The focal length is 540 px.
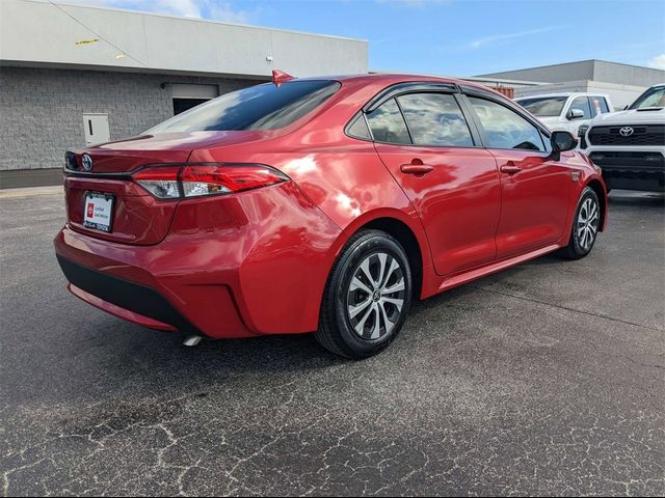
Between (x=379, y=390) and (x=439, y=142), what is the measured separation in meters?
1.68

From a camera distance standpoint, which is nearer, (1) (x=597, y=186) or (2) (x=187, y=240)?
(2) (x=187, y=240)

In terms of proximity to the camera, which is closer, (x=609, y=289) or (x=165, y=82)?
(x=609, y=289)

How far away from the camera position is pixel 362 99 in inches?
126

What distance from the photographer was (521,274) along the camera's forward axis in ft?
16.2

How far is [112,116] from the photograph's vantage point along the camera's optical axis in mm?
20453

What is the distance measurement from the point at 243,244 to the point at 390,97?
1.48 m

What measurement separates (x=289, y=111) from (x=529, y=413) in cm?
200

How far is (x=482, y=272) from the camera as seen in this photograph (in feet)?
12.9

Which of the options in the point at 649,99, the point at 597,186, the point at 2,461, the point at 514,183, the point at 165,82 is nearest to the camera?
the point at 2,461

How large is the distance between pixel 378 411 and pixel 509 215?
2.08 meters

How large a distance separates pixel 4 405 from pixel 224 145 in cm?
171

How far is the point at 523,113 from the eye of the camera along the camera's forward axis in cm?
448

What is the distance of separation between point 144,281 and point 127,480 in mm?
880

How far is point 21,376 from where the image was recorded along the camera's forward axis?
302cm

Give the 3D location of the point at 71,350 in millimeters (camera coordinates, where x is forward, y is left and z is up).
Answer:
(3373, 1624, -630)

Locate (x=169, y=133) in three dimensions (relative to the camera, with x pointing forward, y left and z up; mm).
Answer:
(3219, 964, 687)

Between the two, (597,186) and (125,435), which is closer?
(125,435)

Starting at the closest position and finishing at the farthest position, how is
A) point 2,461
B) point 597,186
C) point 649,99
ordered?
point 2,461
point 597,186
point 649,99

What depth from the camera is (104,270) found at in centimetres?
277

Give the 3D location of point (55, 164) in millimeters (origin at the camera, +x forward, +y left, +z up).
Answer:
(20109, 10258, 3137)

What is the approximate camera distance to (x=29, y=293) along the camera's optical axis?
4.56 metres

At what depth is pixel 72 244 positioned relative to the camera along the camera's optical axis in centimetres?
307
